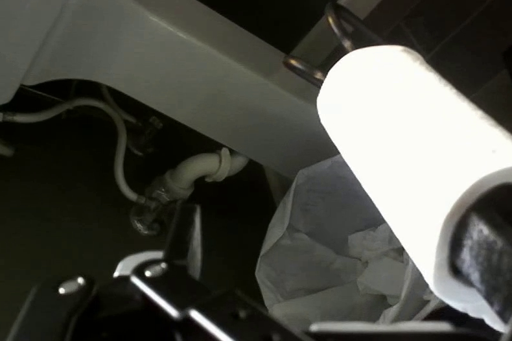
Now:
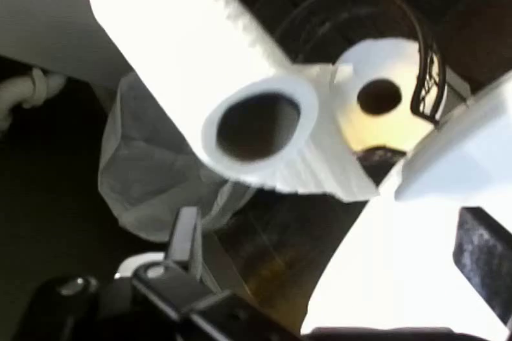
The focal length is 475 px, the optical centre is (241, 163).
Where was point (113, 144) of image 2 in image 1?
[278, 232]
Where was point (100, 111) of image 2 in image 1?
[267, 193]
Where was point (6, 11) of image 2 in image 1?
[214, 97]
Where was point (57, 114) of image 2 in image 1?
[229, 189]
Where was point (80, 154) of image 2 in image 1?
[242, 232]
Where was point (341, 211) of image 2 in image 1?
out of view
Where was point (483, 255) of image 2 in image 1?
on the gripper
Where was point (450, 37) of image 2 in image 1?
out of view
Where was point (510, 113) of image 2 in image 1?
out of view
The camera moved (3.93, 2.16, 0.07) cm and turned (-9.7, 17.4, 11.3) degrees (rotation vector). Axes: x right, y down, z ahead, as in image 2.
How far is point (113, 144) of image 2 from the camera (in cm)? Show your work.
Match in image 1: (278, 232)
Lens distortion: small
Without the rotation = (278, 232) rotated by (9.7, -17.4, -11.3) degrees = (138, 157)
Shift in x = 138 - 113 = 25 px
Pixels from centre = 138 - 241 = -103 px
Depth = (focal length × move right - pixels from centre × move ahead) / shift = (475 × 3.93 - (-103) × 0.07) / 25 = (1866.75 - (-7.21)) / 25 = 1873.96 / 25 = 75.0 cm
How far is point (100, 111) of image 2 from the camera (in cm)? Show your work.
Match in image 1: (267, 193)
Lens distortion: small
Without the rotation = (267, 193) rotated by (9.7, -17.4, -11.3) degrees = (118, 121)
Shift in x = 118 - 100 = 18 px
Pixels from centre = 118 - 241 = -123 px
Depth = (focal length × move right - pixels from centre × move ahead) / shift = (475 × 3.93 - (-123) × 0.07) / 18 = (1866.75 - (-8.61)) / 18 = 1875.36 / 18 = 104.2 cm
